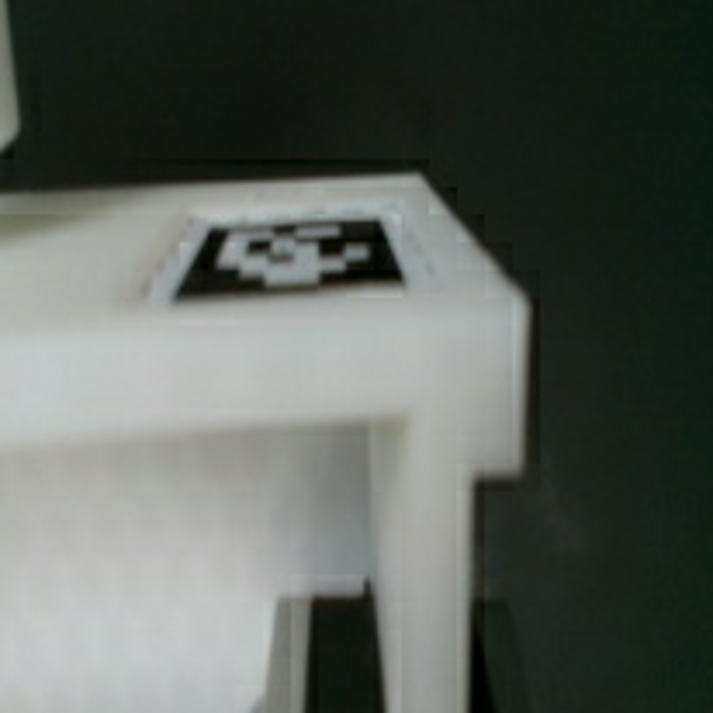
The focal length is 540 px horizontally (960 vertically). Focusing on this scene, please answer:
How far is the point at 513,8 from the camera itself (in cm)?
13.0

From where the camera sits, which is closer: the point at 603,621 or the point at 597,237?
the point at 597,237

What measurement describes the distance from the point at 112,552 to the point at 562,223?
0.12 meters

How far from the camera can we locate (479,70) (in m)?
0.13

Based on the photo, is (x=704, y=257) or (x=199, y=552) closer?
(x=199, y=552)

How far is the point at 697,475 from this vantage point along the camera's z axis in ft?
0.54

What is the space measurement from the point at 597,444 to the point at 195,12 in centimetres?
12.6

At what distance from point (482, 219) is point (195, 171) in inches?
2.83

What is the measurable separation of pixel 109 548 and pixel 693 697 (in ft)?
0.60

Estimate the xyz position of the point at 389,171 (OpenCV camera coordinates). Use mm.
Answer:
(8, -26, 135)

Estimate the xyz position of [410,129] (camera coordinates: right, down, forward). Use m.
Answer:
(0.013, -0.031, 0.134)

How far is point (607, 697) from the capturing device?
0.18 m

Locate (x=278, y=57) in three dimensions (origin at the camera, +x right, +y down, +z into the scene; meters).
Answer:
(-0.018, -0.039, 0.127)

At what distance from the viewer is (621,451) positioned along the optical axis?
0.526ft

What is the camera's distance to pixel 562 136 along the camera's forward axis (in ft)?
0.45

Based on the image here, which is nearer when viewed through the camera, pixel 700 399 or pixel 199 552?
pixel 199 552

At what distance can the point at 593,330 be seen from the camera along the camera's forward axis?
0.494 ft

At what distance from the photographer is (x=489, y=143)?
136 millimetres

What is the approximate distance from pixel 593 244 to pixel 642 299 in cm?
1.8

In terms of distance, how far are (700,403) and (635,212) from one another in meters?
0.04

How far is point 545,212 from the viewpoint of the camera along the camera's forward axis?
142 millimetres
